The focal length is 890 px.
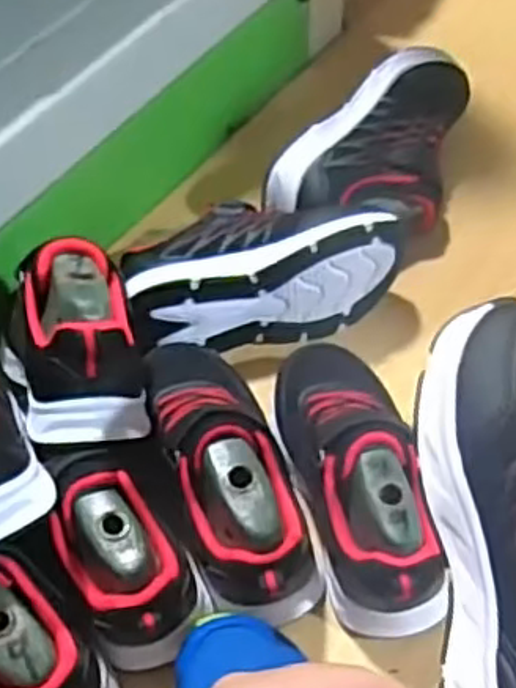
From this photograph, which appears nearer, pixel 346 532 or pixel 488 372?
pixel 488 372

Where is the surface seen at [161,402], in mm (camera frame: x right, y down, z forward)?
(-54, 33, 499)

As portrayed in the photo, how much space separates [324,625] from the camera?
467mm

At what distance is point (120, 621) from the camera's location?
410 mm

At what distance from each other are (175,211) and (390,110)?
0.533 ft

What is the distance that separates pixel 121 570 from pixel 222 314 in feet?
0.660

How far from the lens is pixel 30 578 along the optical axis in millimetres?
416

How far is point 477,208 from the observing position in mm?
669

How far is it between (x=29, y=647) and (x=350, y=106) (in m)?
0.415

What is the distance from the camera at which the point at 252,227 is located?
56.6 cm

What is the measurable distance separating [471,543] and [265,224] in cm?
31.6

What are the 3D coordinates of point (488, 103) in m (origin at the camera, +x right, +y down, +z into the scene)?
(0.174, -0.178, 0.717)

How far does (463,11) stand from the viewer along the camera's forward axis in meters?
0.798

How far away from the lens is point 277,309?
569 mm

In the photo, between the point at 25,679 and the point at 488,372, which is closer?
the point at 488,372

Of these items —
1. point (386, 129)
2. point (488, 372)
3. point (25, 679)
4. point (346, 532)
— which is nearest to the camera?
point (488, 372)

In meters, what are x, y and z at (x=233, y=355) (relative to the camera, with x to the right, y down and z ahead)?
(-0.016, 0.008, 0.578)

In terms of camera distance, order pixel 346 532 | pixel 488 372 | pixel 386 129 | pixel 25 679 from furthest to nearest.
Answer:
pixel 386 129 > pixel 346 532 > pixel 25 679 > pixel 488 372

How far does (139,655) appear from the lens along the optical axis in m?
0.443

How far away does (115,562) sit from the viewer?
0.410 meters

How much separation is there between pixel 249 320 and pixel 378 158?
0.143m

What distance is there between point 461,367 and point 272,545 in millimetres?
156
